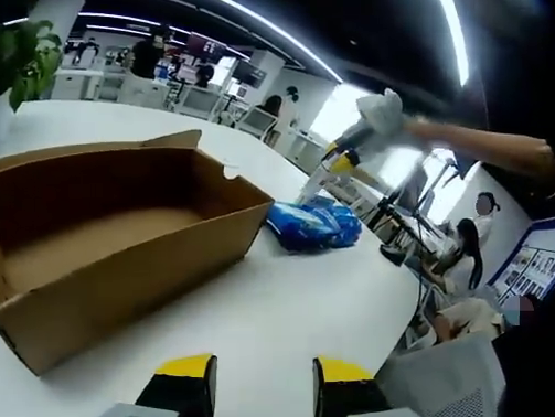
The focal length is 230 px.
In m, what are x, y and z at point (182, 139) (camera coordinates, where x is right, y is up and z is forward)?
(-0.153, 0.119, 0.351)

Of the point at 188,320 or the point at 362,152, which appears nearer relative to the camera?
the point at 188,320

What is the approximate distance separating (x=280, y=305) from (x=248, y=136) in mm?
1073

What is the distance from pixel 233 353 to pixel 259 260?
0.509 feet

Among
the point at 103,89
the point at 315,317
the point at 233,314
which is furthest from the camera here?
the point at 103,89

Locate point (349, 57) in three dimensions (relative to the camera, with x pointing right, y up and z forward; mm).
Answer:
(1389, 2983, 3668)

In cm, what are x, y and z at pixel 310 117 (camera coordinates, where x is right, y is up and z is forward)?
(74.8, 206.9, 492.7)

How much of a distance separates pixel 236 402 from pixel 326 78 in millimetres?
5684

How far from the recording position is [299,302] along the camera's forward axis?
284 mm

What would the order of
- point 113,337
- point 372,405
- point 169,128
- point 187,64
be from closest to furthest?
point 372,405
point 113,337
point 169,128
point 187,64

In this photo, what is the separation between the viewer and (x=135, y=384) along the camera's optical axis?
0.109m

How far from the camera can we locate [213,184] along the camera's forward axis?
316 millimetres

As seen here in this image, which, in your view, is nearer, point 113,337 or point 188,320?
point 113,337

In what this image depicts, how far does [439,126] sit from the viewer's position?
0.355 meters

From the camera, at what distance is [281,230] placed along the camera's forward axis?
355 millimetres

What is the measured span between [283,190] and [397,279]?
1.326 ft

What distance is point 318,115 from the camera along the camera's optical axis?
483.3cm

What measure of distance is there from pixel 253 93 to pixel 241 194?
3.759 m

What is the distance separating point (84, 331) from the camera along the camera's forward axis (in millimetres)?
102

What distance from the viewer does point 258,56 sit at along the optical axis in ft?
16.609

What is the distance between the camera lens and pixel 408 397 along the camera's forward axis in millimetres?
179

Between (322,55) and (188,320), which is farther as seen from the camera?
(322,55)

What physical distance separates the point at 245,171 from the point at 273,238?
0.997 feet
